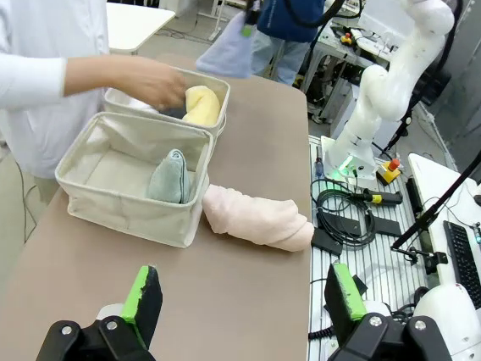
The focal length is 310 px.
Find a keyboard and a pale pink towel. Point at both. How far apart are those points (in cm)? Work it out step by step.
Keyboard: pixel (466, 269), depth ≈ 83.5 cm
Pale pink towel: pixel (272, 223), depth ≈ 60.1 cm
Gap in the image plane ≈ 77.2 cm
Depth gap = 83.5 - 60.1 = 23.4 cm
Total distance = sqrt(gap in the image plane^2 + depth gap^2) = sqrt(77.2^2 + 23.4^2) = 80.7 cm
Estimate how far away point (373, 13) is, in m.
2.101
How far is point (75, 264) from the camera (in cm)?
52.8
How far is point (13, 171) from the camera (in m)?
1.618
